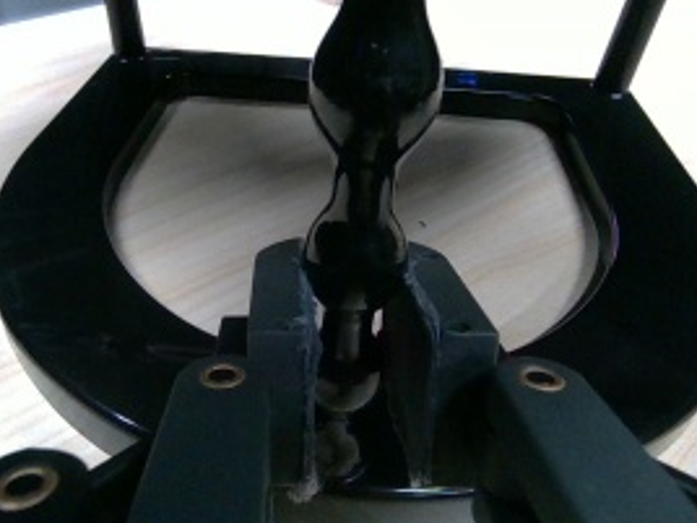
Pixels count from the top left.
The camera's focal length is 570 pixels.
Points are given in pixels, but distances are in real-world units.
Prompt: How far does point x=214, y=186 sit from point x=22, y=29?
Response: I'd say 0.221 metres.

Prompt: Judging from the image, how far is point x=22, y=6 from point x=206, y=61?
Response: Looks like 1.448 metres.

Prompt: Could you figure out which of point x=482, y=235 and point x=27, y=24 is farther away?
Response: Point x=27, y=24, it's more distant.

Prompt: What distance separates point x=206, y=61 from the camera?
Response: Roughly 0.287 metres from the viewpoint.

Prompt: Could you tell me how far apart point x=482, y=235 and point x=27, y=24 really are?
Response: Around 0.321 metres.

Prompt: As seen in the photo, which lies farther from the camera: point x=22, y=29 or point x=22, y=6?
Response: The farther one is point x=22, y=6.

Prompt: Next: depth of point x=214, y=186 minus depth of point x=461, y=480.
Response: Looks like 0.151 metres.

